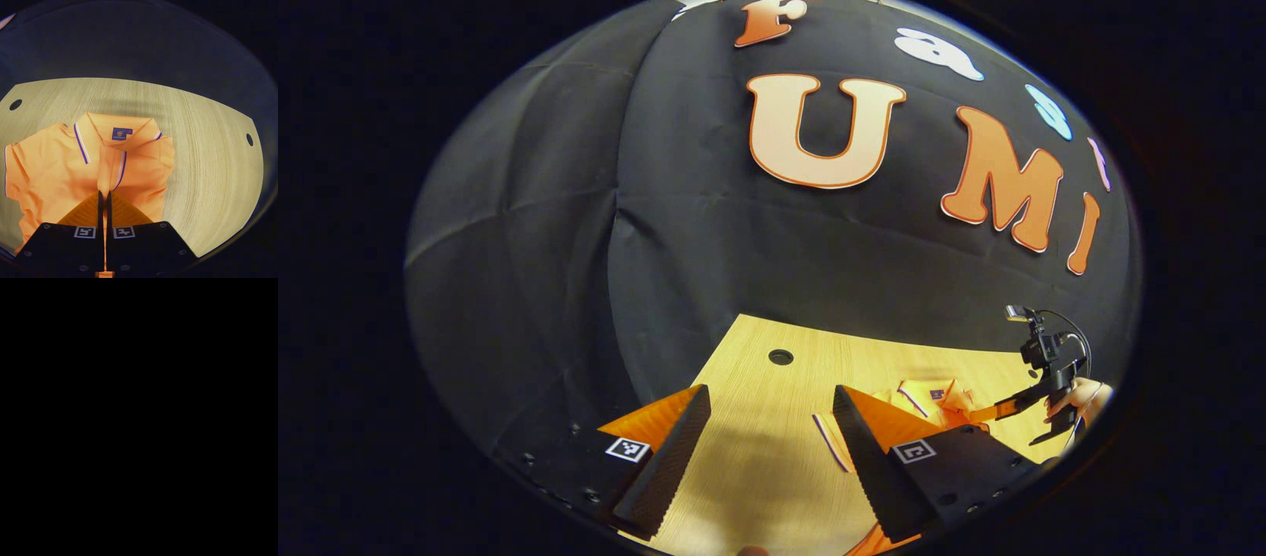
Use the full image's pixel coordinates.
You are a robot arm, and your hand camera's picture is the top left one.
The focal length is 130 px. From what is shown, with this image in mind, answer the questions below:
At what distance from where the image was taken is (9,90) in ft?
0.78

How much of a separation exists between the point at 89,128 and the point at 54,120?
0.10 m

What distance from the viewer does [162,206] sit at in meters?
0.19

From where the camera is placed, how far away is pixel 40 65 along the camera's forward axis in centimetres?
21.5

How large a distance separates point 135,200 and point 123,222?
10.1cm

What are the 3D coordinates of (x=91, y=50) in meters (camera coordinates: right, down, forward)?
(-0.089, -0.242, 0.210)

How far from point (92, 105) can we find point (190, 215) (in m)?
0.37

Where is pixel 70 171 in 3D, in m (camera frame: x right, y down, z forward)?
(-0.117, 0.067, 0.186)

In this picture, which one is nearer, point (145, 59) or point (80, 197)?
point (80, 197)

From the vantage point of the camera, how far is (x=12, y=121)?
21.2cm

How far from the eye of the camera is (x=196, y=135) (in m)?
0.29

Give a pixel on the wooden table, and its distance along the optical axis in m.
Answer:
(201,162), 0.260 m

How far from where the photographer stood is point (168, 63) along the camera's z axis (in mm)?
257

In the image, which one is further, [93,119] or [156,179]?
[93,119]

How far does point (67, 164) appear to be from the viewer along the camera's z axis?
0.623ft

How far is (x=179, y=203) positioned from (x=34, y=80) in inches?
23.16

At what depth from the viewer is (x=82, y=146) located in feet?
0.68
